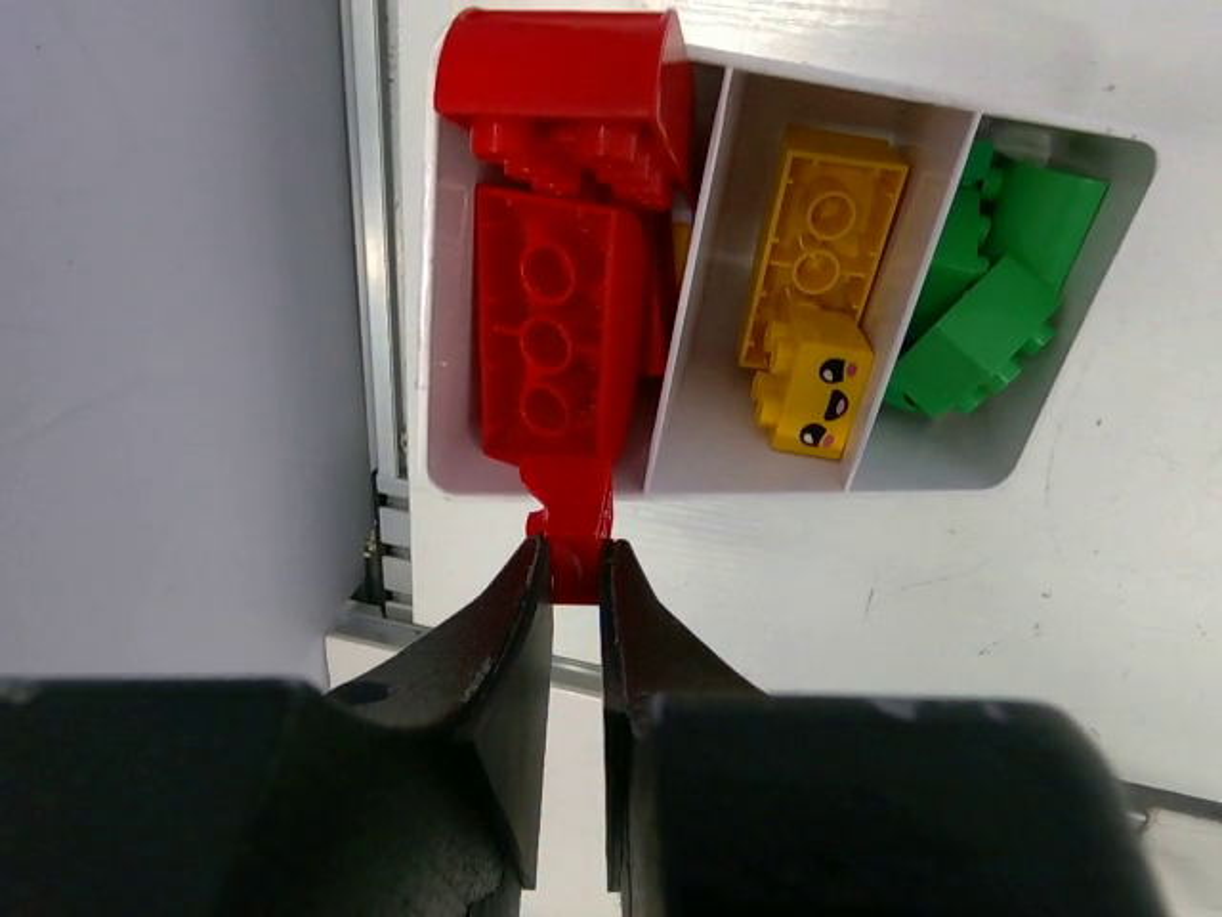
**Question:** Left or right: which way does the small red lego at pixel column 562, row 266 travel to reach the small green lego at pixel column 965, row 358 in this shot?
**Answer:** right

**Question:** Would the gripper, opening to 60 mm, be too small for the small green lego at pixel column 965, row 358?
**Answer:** no

